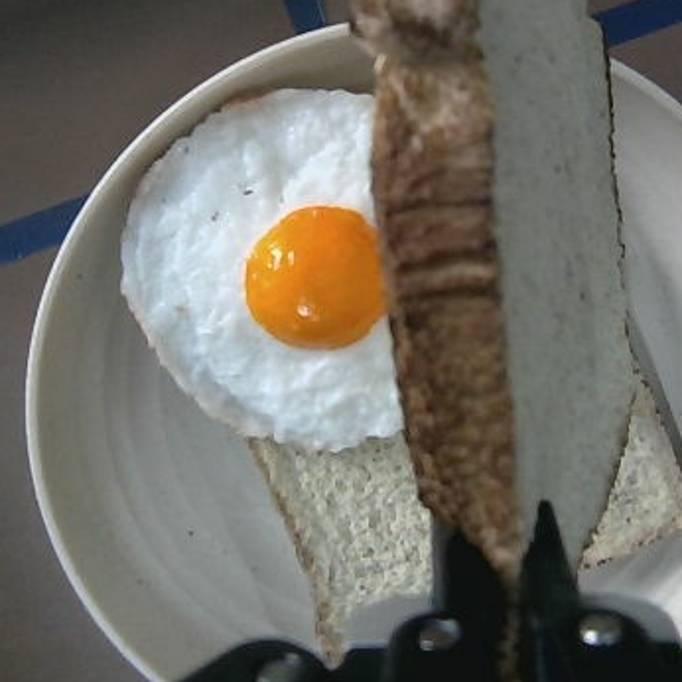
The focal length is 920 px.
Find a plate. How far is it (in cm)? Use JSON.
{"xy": [168, 533], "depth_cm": 24.4}
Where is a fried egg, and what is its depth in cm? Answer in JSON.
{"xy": [251, 267], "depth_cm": 21.6}
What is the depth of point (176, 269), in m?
0.219
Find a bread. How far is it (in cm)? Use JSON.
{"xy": [527, 399], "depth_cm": 13.0}
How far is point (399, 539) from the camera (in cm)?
24.1
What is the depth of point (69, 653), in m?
0.255
